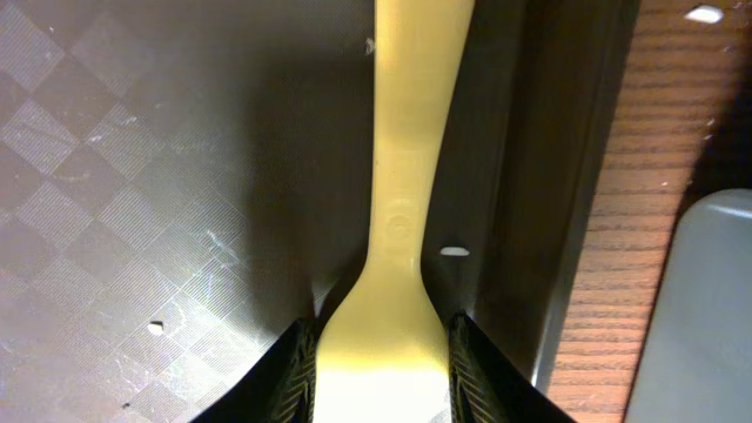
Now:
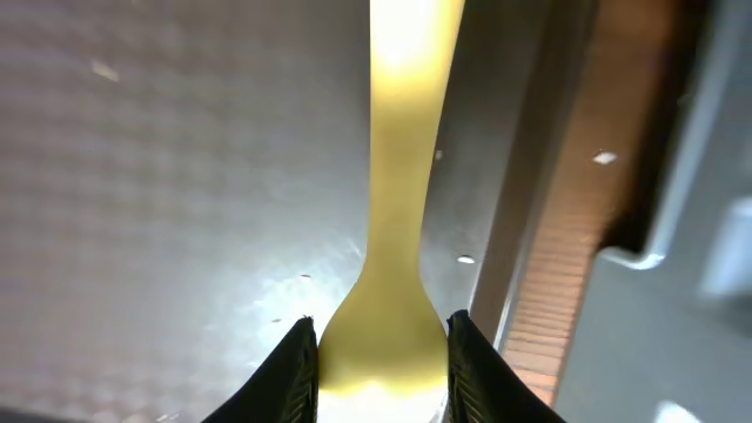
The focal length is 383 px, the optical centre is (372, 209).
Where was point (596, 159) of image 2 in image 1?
[692, 15]
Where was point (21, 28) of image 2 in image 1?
out of view
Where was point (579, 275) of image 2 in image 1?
[658, 249]
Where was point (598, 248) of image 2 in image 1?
[689, 198]
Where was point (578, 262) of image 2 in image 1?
[658, 227]
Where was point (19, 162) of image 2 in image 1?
out of view
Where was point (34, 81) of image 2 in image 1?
out of view
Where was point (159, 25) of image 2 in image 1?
out of view
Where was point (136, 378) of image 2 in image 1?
out of view
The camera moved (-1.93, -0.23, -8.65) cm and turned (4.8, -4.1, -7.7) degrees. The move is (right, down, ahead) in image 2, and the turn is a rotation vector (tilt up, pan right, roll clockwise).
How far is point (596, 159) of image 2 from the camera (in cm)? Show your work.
Match in image 1: (692, 15)
Lens distortion: small
With the camera's turn undone = (692, 15) rotated by (-4.8, 4.1, 7.7) degrees = (751, 89)
Disparity in x = 751 − 596 = 155 px
Pixels from centre = 751 − 372 = 379 px
Depth = (focal length × move right − pixels from centre × move ahead) ÷ disparity = (383 × (-1.93) − 379 × (-8.65)) ÷ 155 = (-739.19 − (-3278.35)) ÷ 155 = 2539.16 ÷ 155 = 16.4 cm
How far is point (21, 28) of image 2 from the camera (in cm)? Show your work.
Match in image 1: out of view, so can't triangulate
Estimated depth ≈ 16.7 cm
